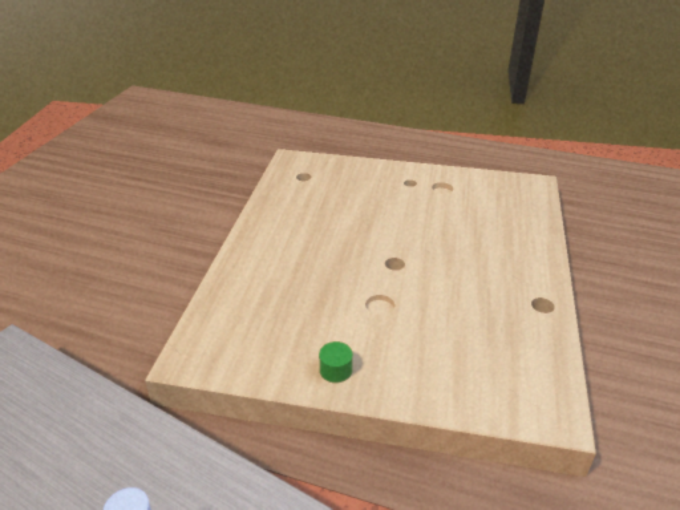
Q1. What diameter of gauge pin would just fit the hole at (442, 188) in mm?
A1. 12 millimetres

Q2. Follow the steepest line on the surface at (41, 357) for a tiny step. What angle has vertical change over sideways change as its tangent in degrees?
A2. 0°

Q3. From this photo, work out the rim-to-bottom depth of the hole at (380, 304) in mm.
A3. 3 millimetres

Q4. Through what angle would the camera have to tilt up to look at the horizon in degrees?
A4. 38°

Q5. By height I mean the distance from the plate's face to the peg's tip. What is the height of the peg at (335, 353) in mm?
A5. 9 millimetres

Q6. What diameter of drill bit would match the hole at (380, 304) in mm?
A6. 13 millimetres

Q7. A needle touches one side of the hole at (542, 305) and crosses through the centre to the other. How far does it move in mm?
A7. 10 millimetres

